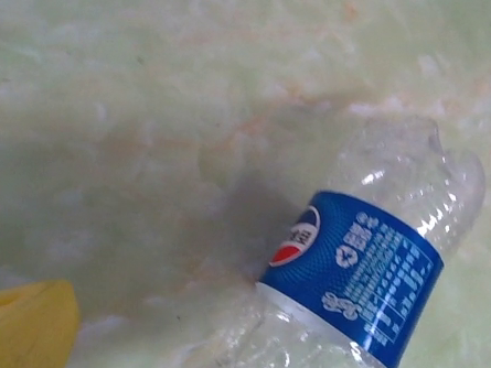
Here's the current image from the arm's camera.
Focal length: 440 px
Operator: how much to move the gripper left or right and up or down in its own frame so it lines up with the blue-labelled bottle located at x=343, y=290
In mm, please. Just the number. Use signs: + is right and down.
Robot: (17, 35)
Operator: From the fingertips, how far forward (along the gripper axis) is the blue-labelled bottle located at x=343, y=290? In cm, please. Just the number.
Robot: 2.8
